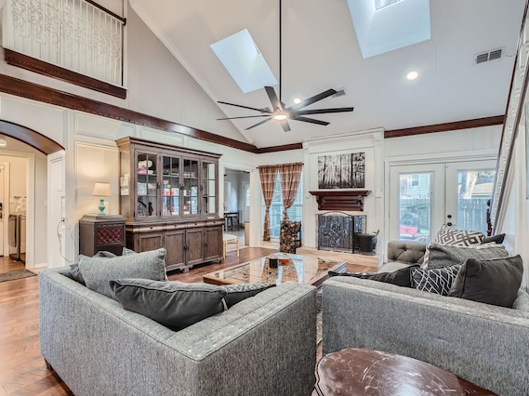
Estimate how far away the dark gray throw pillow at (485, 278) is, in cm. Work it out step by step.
Edge pixels: (454, 280), (522, 280)
Physical size ≈ 31.6 cm
Apparent size = 522 - 454 = 68 px
Focal length ≈ 280 px
Distance from the camera = focal length * physical size / apparent size = 280 * 31.6 / 68 = 130.1 cm
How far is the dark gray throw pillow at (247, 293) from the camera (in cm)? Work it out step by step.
Edge pixels: (225, 294), (275, 286)
Physical size ≈ 26.5 cm
Apparent size = sqrt((275 - 225)^2 + (294 - 286)^2) = 51 px
Distance from the camera = focal length * physical size / apparent size = 280 * 26.5 / 51 = 145.5 cm
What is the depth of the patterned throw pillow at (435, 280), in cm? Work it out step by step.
Edge pixels: (410, 273), (459, 270)
Physical size ≈ 26.5 cm
Apparent size = sqrt((459 - 410)^2 + (273 - 270)^2) = 49 px
Distance from the camera = focal length * physical size / apparent size = 280 * 26.5 / 49 = 151.4 cm
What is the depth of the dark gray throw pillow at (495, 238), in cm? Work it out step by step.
Edge pixels: (482, 239), (504, 238)
Physical size ≈ 19.2 cm
Apparent size = sqrt((504 - 482)^2 + (239 - 238)^2) = 22 px
Distance from the camera = focal length * physical size / apparent size = 280 * 19.2 / 22 = 244.4 cm
